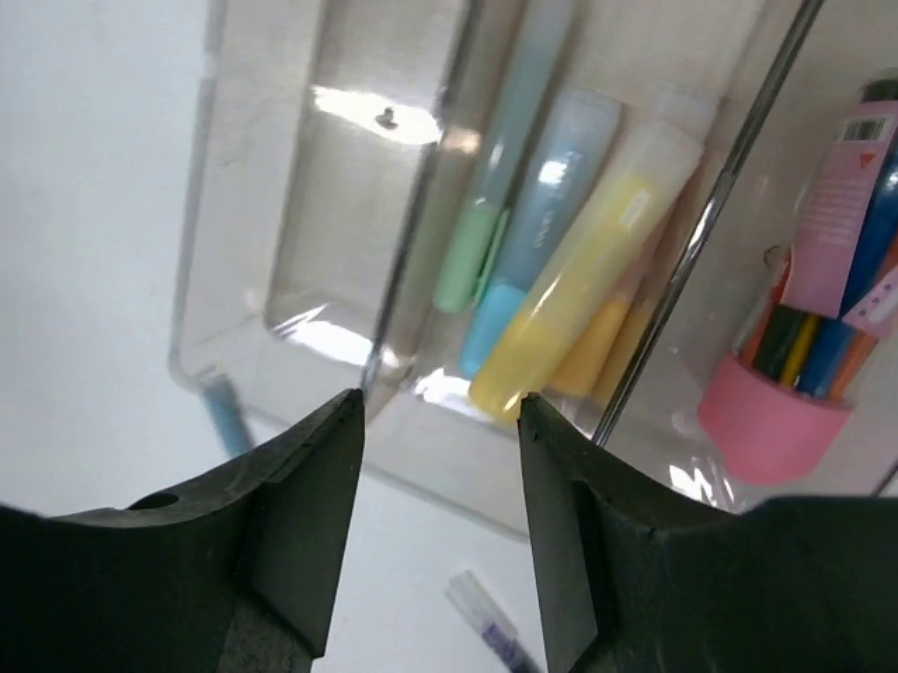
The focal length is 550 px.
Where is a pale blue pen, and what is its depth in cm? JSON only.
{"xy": [584, 118], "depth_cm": 18.9}
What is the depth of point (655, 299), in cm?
20.3
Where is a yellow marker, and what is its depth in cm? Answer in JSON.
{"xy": [655, 160], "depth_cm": 17.3}
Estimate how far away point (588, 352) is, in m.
0.205
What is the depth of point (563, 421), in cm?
11.7
